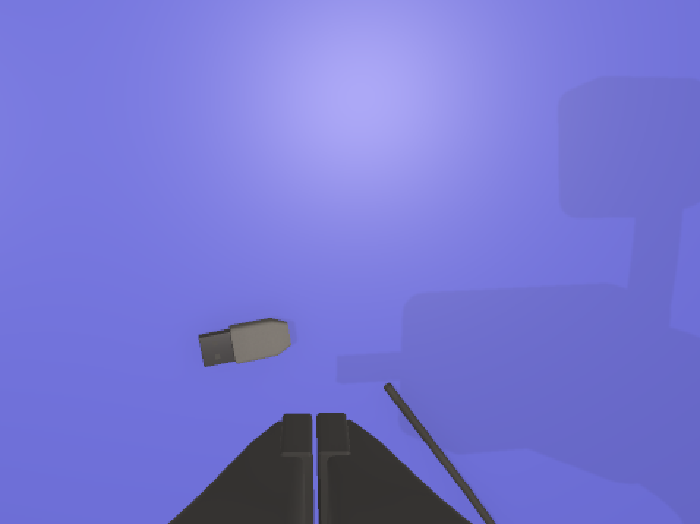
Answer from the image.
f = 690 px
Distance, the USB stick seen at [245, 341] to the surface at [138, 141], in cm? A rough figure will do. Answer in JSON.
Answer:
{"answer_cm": 8}
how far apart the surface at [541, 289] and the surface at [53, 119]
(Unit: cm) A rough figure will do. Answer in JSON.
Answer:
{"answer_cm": 20}
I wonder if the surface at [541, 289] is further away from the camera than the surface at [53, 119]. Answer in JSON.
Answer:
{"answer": true}
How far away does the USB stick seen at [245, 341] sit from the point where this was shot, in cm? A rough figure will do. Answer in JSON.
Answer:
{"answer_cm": 26}
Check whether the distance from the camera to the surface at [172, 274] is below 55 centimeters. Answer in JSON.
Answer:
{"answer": true}
